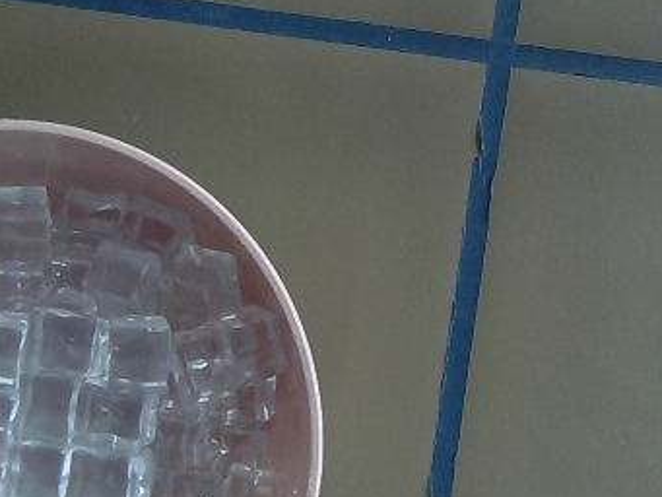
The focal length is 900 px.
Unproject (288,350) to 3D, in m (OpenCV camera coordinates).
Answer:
(-0.015, 0.037, 0.328)

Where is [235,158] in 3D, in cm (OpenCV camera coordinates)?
(-4.0, -3.8, 38.4)

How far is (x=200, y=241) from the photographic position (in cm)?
34.0

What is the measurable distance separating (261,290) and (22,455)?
0.10 meters

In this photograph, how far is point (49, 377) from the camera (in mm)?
333

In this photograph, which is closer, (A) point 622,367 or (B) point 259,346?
(B) point 259,346

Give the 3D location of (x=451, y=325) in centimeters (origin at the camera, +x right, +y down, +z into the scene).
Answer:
(5.1, 3.2, 37.5)

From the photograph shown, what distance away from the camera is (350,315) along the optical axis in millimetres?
379

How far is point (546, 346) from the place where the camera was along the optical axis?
372 mm

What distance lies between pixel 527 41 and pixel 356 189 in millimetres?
96

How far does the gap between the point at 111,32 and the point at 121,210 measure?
91mm

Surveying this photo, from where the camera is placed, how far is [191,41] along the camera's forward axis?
0.39 metres

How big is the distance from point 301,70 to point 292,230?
6.8 centimetres

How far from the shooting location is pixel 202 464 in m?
0.34

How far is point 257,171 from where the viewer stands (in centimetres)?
38.3

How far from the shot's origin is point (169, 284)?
1.097 ft

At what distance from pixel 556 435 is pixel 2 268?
22.8cm

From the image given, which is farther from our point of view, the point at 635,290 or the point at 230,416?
the point at 635,290

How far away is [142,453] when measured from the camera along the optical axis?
335mm

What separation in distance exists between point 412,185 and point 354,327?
65 millimetres

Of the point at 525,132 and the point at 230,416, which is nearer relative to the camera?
the point at 230,416
